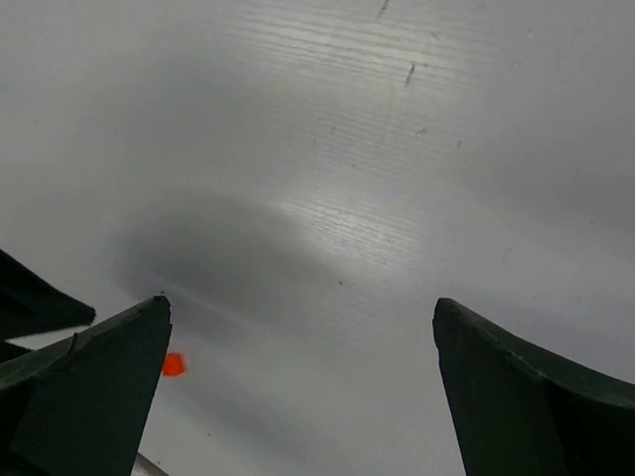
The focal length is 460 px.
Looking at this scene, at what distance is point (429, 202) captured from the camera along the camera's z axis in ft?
0.79

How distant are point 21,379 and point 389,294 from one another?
0.674ft

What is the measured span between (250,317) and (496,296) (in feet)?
0.54

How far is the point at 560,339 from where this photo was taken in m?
0.22

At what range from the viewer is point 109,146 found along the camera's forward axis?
0.36 metres

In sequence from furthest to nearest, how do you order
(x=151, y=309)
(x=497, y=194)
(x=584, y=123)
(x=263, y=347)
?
(x=263, y=347), (x=497, y=194), (x=584, y=123), (x=151, y=309)

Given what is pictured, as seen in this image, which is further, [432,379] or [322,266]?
[322,266]

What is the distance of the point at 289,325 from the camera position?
11.97 inches

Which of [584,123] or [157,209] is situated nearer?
[584,123]

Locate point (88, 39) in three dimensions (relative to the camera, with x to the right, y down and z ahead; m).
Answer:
(-0.172, -0.150, 0.347)

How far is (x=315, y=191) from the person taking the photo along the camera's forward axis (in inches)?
10.77

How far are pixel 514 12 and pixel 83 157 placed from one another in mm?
332

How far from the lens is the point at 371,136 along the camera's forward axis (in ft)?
0.82

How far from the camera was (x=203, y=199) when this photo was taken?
0.32 meters

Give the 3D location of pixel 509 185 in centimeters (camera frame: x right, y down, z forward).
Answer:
(9.1, -2.5, 21.9)

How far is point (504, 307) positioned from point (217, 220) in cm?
19.1

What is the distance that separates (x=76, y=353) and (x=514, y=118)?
0.655 ft

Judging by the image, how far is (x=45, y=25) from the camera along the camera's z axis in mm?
369

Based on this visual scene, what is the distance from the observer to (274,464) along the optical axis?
33.9 centimetres

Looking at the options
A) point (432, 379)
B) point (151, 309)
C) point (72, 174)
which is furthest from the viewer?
point (72, 174)

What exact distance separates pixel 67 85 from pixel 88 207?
0.10m

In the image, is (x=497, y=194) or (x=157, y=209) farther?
(x=157, y=209)

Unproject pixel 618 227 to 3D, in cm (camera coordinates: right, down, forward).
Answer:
(13.1, -0.5, 20.0)
